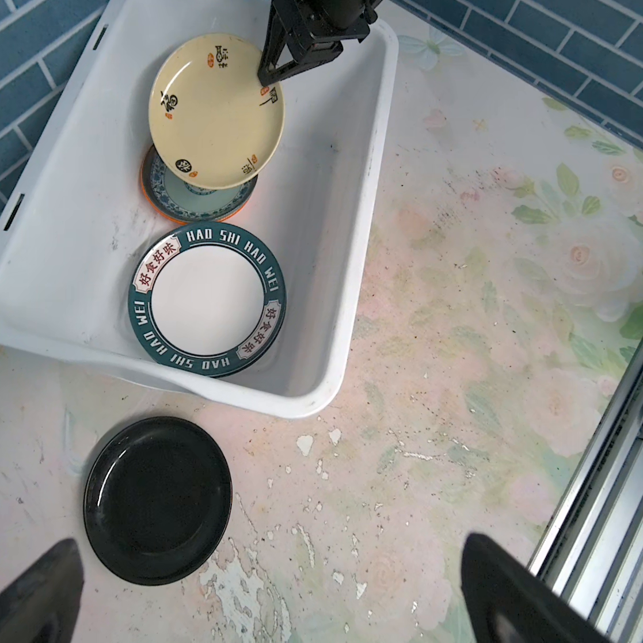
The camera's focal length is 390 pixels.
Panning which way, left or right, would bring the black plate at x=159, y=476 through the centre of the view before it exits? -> Left.
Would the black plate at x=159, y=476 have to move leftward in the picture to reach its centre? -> No.
